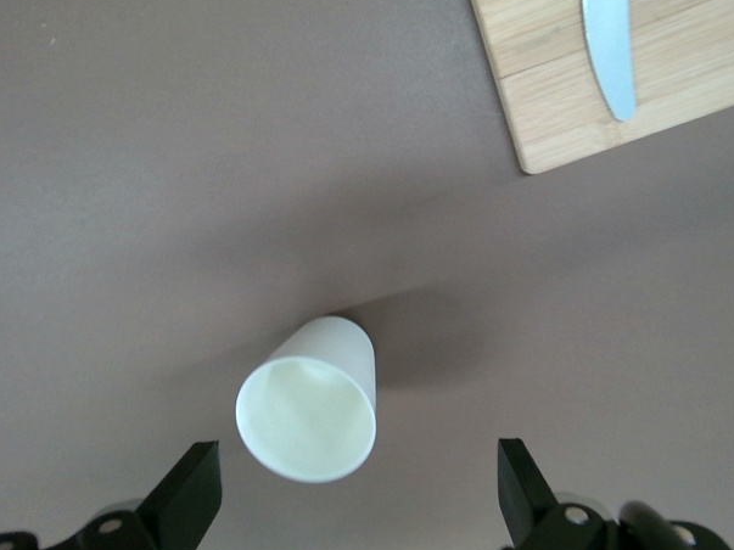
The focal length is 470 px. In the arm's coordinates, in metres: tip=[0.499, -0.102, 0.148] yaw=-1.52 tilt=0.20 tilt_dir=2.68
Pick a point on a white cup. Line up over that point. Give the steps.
White cup: at (320, 444)
Going straight down, the gripper lands at: (393, 299)
Gap right in the image ≈ -0.039 m
Gap up in the image ≈ -0.068 m
Image right, in the arm's axes = (cos(yaw), sin(yaw)) = (cos(-1.52), sin(-1.52)) = (0.051, -0.999)
Image up, in the arm's axes = (-sin(yaw), cos(yaw)) = (0.999, 0.051)
Move = gap right * image right + gap up * image up = -0.039 * (0.051, -0.999) + (-0.068) * (0.999, 0.051) = (-0.070, 0.035) m
Goal = tip + move = (0.499, -0.102) + (-0.070, 0.035) = (0.429, -0.067) m
Distance to move = sqrt((-0.070)^2 + 0.035^2) = 0.078 m
Lined up before moving (within 0.02 m)? 0.078 >= 0.02, so no
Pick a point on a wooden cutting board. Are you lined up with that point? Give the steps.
Wooden cutting board: at (705, 35)
Going straight down, the gripper lands at: (393, 299)
Gap right in the image ≈ 0.164 m
Gap up in the image ≈ 0.151 m
Image right, in the arm's axes = (cos(yaw), sin(yaw)) = (cos(-1.52), sin(-1.52)) = (0.051, -0.999)
Image up, in the arm's axes = (-sin(yaw), cos(yaw)) = (0.999, 0.051)
Move = gap right * image right + gap up * image up = 0.164 * (0.051, -0.999) + 0.151 * (0.999, 0.051) = (0.159, -0.156) m
Goal = tip + move = (0.499, -0.102) + (0.159, -0.156) = (0.658, -0.258) m
Distance to move = sqrt(0.159^2 + (-0.156)^2) = 0.223 m
Lined up (within 0.02 m)? 0.223 >= 0.02, so no
